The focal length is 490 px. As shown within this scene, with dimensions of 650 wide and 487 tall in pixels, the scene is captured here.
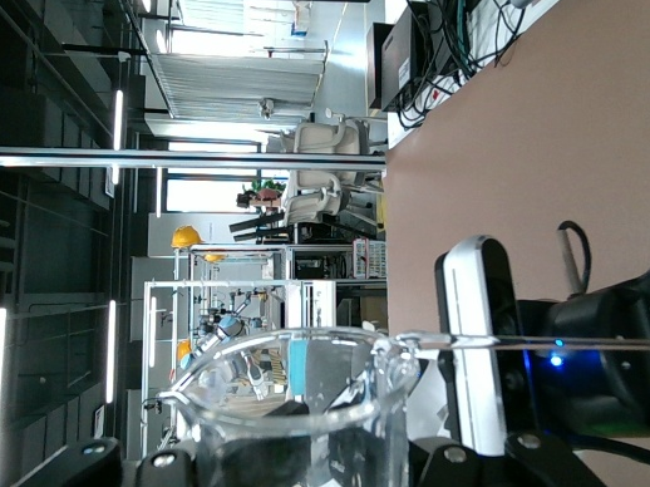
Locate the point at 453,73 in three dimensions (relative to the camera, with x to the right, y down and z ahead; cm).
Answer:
(25.3, -33.5, 93.1)

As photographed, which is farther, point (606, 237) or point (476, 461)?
point (606, 237)

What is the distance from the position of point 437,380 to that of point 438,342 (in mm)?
40

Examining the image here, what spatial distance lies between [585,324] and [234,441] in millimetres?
163

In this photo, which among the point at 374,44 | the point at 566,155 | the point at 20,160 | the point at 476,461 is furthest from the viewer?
the point at 374,44

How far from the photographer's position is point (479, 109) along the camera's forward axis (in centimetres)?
82.7

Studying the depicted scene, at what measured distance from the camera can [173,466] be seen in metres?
0.103

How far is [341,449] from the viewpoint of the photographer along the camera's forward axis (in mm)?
103

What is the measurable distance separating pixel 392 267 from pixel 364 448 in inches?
50.20

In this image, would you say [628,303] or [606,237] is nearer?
[628,303]

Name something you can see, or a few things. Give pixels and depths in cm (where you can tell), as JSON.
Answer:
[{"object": "stream", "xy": [538, 342], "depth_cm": 19.7}, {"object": "glass cup", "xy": [295, 412]}]

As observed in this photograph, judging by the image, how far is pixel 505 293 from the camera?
21.5 cm

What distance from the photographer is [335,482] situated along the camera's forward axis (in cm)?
10.4

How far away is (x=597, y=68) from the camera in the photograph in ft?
1.761

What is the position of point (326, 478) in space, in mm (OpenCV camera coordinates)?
(1, 50, 104)

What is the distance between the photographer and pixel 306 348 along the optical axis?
155mm

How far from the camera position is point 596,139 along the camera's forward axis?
54.1 cm
